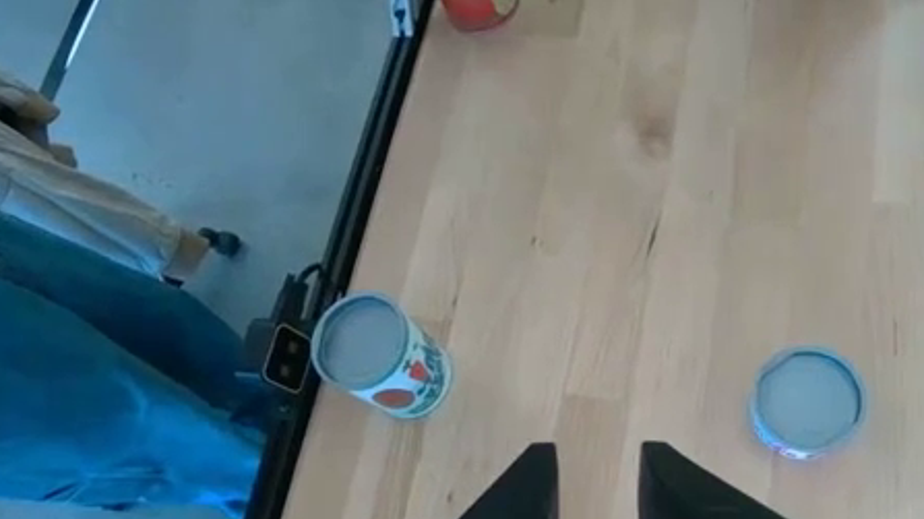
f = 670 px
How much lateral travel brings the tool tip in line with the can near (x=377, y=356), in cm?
Best guess: 11.3 cm left.
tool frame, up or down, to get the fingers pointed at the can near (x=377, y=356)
The gripper should go down.
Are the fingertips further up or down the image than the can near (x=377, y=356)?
The fingertips are further down in the image.
